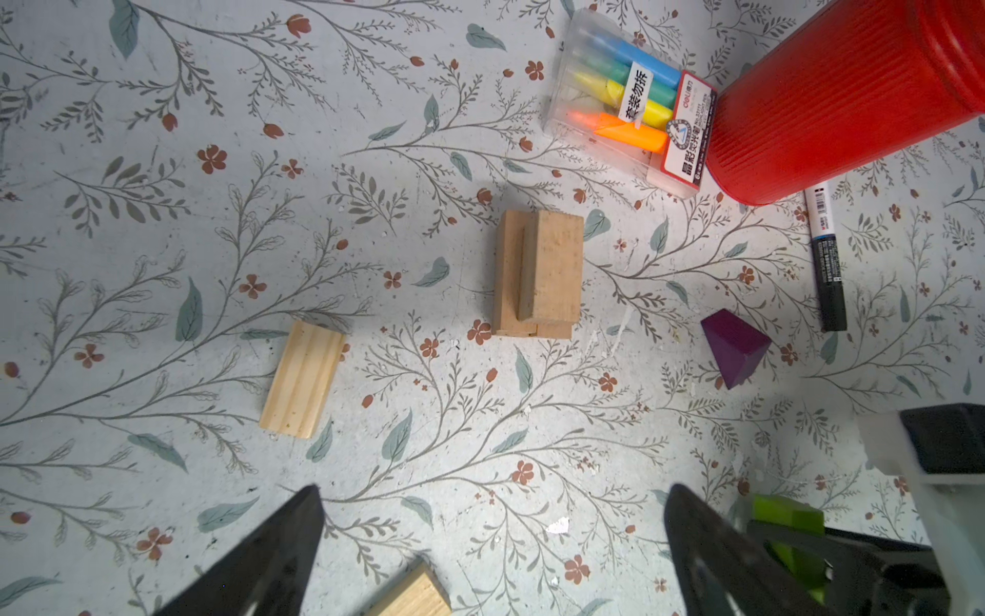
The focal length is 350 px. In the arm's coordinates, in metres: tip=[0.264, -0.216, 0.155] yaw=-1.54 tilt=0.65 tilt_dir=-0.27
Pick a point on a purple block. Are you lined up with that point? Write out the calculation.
Purple block: at (734, 344)
Spot straight below the gripper: (440, 424)
Error right in the picture ≈ 0.222 m
Error up in the picture ≈ 0.051 m
Picture right, in the arm's axes = (cos(yaw), sin(yaw)) = (cos(-1.54), sin(-1.54)) = (0.031, -1.000)
Picture up, in the arm's axes = (-sin(yaw), cos(yaw)) = (1.000, 0.031)
Move = error right × picture right + error up × picture up = 0.222 × (0.031, -1.000) + 0.051 × (1.000, 0.031) = (0.058, -0.220) m
New position = tip + move = (0.264, -0.216) + (0.058, -0.220) = (0.322, -0.436) m
Distance to move = √(0.058² + (-0.220)²) = 0.228 m
Lined up (within 0.02 m)? 0.228 ≥ 0.02, so no
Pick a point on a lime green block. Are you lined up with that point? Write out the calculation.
Lime green block: at (790, 519)
Spot straight below the gripper: (440, 424)
Error right in the picture ≈ 0.241 m
Error up in the picture ≈ -0.063 m
Picture right, in the arm's axes = (cos(yaw), sin(yaw)) = (cos(-1.54), sin(-1.54)) = (0.031, -1.000)
Picture up, in the arm's axes = (-sin(yaw), cos(yaw)) = (1.000, 0.031)
Move = error right × picture right + error up × picture up = 0.241 × (0.031, -1.000) + (-0.063) × (1.000, 0.031) = (-0.056, -0.243) m
New position = tip + move = (0.264, -0.216) + (-0.056, -0.243) = (0.208, -0.459) m
Distance to move = √((-0.056)² + (-0.243)²) = 0.249 m
Lined up (within 0.02 m)? 0.249 ≥ 0.02, so no
